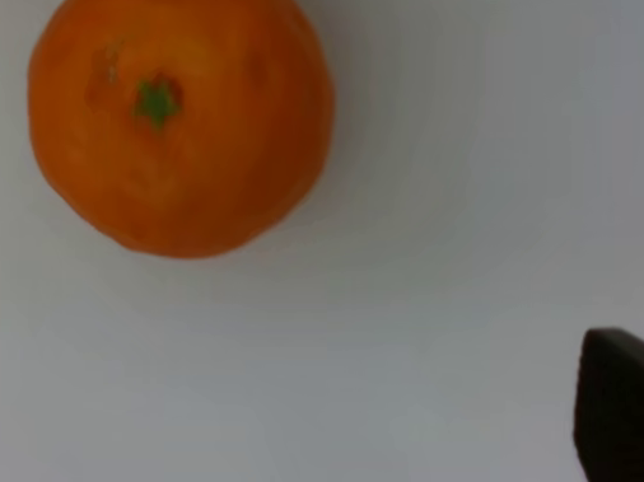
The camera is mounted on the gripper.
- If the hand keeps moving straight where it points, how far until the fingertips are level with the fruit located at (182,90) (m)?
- The fruit located at (182,90) is 0.069 meters ahead.
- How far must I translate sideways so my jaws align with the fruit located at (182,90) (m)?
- 0.015 meters left.
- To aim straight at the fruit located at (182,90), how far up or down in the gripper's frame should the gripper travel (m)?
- Roughly 0.025 meters up.
